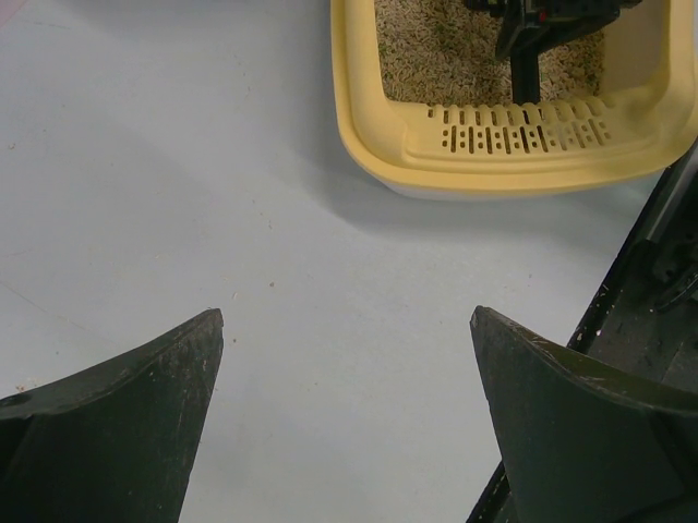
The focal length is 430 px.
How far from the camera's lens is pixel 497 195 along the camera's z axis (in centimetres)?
31.9

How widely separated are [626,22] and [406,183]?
26.5cm

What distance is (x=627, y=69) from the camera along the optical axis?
36.0 centimetres

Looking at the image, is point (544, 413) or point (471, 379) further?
point (471, 379)

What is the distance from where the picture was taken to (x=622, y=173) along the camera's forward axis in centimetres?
30.2

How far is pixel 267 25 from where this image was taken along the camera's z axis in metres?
0.46

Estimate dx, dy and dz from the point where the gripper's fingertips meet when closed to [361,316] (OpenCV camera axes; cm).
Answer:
(0.9, 2.7, 22.5)

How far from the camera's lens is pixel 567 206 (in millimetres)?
385

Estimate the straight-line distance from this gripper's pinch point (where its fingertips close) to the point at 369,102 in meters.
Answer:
0.21

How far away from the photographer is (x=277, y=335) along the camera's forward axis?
37.6 centimetres

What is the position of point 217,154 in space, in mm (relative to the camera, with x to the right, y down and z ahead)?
(-135, -111, 424)

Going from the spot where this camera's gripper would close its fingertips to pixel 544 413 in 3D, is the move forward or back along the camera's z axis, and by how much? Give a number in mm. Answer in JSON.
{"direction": "back", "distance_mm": 55}

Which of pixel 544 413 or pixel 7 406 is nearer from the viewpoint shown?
pixel 7 406

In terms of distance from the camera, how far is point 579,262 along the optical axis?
37.3 cm

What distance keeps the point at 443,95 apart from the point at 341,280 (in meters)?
0.20

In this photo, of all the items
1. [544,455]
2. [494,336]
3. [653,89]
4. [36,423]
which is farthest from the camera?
[653,89]

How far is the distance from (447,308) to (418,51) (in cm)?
24.8

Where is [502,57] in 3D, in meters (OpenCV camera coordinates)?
(0.129, -0.179, 0.364)

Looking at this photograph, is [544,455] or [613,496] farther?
[544,455]

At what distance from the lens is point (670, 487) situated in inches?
2.38

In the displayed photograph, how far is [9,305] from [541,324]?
1.612 ft

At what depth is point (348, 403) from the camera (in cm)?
35.8

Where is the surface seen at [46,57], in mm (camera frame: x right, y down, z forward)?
(-342, -232, 471)

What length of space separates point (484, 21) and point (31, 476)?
479 mm

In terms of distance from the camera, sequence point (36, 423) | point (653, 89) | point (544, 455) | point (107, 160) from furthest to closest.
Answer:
point (107, 160)
point (653, 89)
point (544, 455)
point (36, 423)

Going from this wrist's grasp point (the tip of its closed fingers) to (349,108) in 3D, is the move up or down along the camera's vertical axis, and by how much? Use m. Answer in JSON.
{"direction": "up", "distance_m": 0.137}

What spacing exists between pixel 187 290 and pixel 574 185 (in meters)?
0.33
